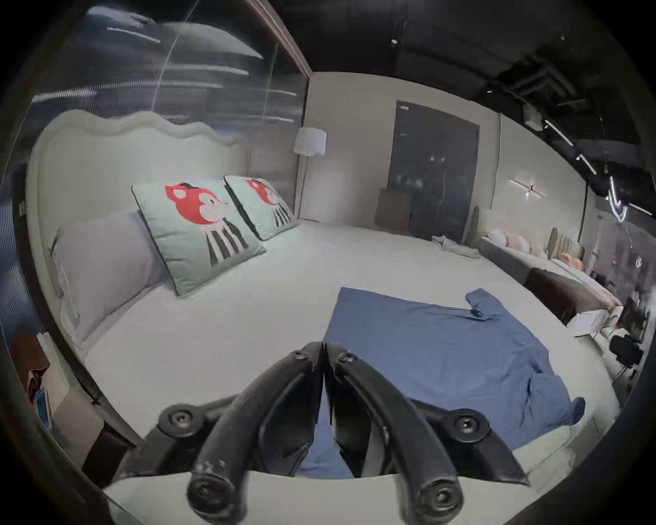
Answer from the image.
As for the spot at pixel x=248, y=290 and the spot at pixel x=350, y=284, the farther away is the spot at pixel x=350, y=284.
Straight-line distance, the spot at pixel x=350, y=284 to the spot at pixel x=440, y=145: 117.9 inches.
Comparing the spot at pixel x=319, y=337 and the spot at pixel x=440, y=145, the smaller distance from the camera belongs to the spot at pixel x=319, y=337.
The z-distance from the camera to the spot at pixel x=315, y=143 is 76.4 inches.
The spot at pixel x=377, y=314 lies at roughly 18.5 inches from the camera.
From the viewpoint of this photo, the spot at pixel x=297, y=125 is 92.0 inches away.
